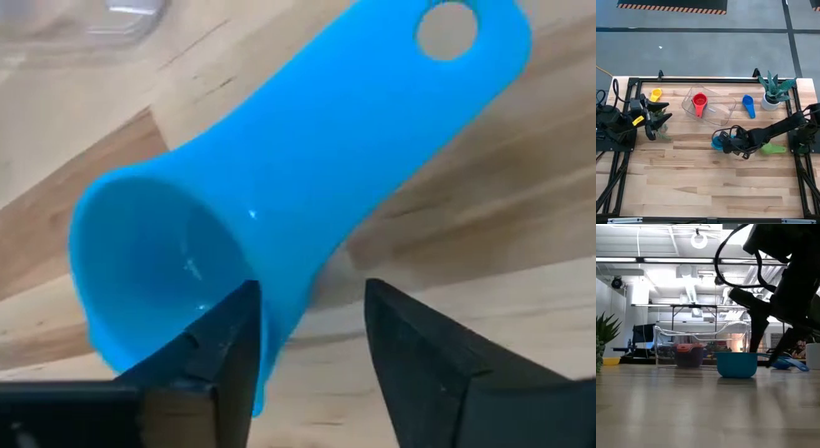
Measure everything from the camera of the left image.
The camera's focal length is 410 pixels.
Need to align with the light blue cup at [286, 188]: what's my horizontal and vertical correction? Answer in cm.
left: 0.9 / up: 3.3

